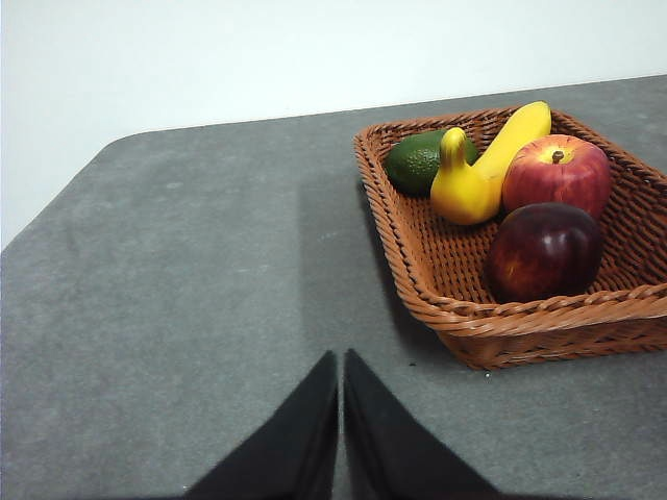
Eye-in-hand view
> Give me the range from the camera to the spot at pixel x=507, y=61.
The depth is 69.0 centimeters.
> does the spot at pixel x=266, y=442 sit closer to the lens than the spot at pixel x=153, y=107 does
Yep
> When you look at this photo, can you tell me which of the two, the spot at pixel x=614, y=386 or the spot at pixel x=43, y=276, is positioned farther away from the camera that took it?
The farther one is the spot at pixel x=43, y=276.
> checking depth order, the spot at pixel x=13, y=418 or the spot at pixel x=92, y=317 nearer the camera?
The spot at pixel x=13, y=418, I think.
